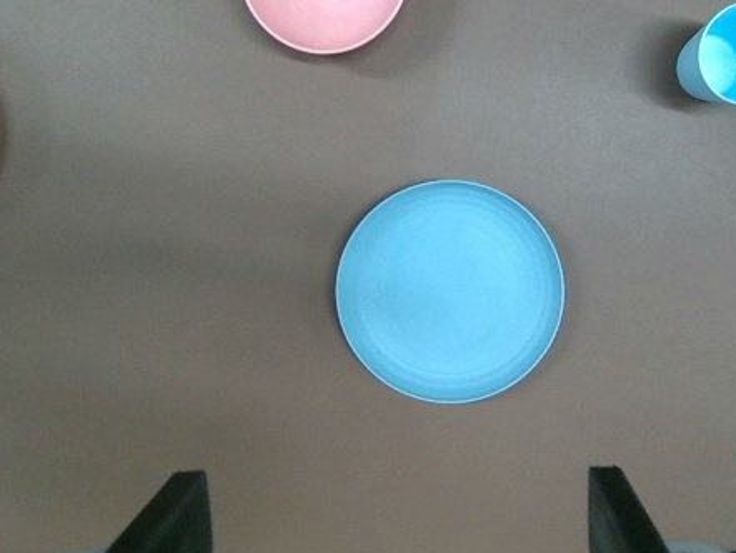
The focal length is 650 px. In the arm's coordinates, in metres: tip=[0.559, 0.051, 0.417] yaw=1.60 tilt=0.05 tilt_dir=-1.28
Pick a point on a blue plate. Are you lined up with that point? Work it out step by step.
Blue plate: pixel (448, 277)
Spot straight below the gripper: (448, 248)
Gap right in the image ≈ -0.001 m
Gap up in the image ≈ -0.026 m
Image right, in the arm's axes = (cos(yaw), sin(yaw)) = (cos(1.60), sin(1.60)) = (-0.029, 1.000)
Image up, in the arm's axes = (-sin(yaw), cos(yaw)) = (-1.000, -0.029)
Move = gap right × image right + gap up × image up = -0.001 × (-0.029, 1.000) + (-0.026) × (-1.000, -0.029) = (0.026, 0.000) m
New position = tip + move = (0.559, 0.051) + (0.026, 0.000) = (0.585, 0.051) m
Length of the move = √(0.026² + 0.000²) = 0.026 m
Lined up (within 0.02 m)? 0.026 ≥ 0.02, so no
